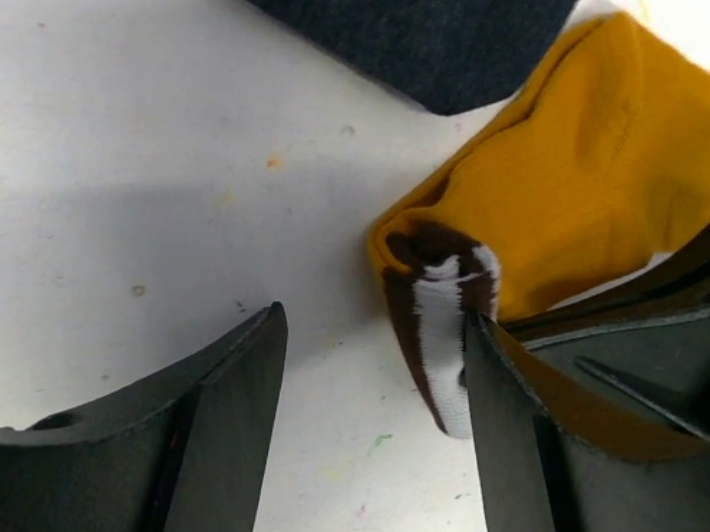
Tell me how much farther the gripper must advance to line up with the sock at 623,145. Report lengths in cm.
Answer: 8 cm
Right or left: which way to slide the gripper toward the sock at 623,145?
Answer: right
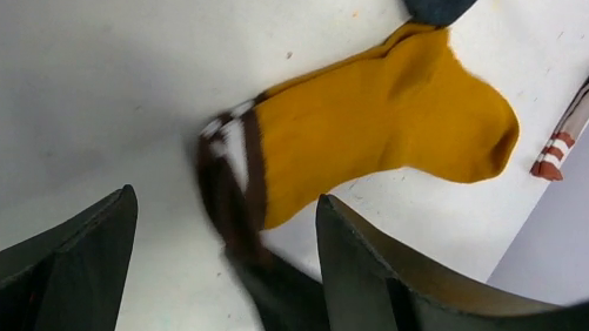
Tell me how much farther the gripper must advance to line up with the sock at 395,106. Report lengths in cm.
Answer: 11 cm
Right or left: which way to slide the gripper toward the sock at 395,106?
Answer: right
